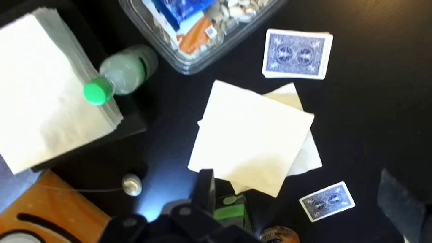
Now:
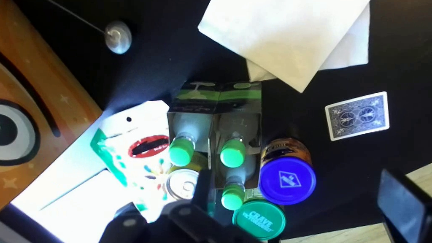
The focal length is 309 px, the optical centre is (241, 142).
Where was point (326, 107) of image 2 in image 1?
[300, 200]
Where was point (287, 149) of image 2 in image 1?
[275, 239]
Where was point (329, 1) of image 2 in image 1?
[279, 133]
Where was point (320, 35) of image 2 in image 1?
[279, 155]
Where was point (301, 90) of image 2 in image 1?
[275, 195]
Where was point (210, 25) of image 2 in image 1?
[196, 164]
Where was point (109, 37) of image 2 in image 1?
[126, 188]
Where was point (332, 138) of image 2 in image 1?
[312, 220]
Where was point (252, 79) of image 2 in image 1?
[237, 192]
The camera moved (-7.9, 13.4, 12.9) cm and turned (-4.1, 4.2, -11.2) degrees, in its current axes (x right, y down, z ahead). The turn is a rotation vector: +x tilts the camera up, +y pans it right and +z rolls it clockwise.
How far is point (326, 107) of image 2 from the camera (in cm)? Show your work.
Match in image 1: (300, 200)
Lens distortion: small
With the camera's turn undone = (300, 200) rotated by (4.1, -4.2, 11.2) degrees = (266, 185)
Disparity in y = 185 - 107 = 78 px
Pixels from centre = 185 - 142 = 43 px
Depth = (focal length · move down - pixels from centre · move ahead) / disparity = (309 · 13.4 - 43 · 12.9) / 78 = (4140.6 - 554.7) / 78 = 3585.9 / 78 = 46.0 cm
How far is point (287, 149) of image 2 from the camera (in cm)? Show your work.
Match in image 1: (275, 239)
Lens distortion: small
With the camera's turn undone = (275, 239) rotated by (4.1, -4.2, 11.2) degrees = (235, 217)
Disparity in y = 217 - 149 = 68 px
Pixels from centre = 217 - 142 = 75 px
Depth = (focal length · move down - pixels from centre · move ahead) / disparity = (309 · 13.4 - 75 · 12.9) / 68 = (4140.6 - 967.5) / 68 = 3173.1 / 68 = 46.7 cm
